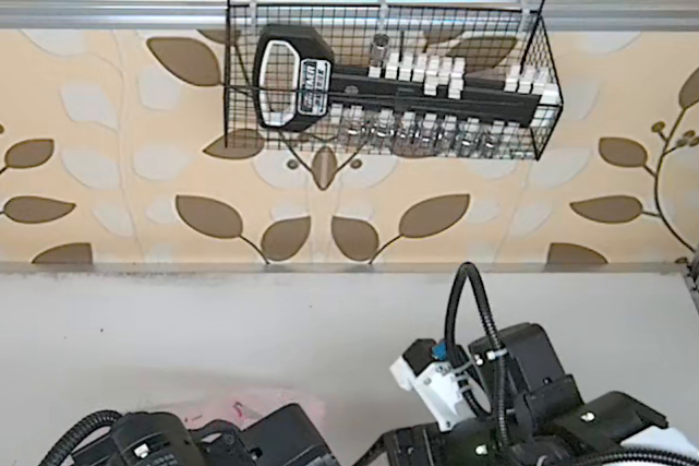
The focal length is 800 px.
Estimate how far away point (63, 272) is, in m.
1.22
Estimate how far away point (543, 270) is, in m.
1.26
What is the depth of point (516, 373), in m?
0.66
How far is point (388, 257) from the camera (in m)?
1.25
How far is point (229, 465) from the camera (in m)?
0.49
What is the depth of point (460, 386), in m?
0.76
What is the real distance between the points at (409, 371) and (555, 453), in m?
0.20
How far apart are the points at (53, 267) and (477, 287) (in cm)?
77.4
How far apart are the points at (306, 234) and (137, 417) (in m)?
0.79
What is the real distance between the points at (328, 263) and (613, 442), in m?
0.72
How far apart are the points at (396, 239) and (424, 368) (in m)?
0.50
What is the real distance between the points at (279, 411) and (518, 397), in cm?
25.0
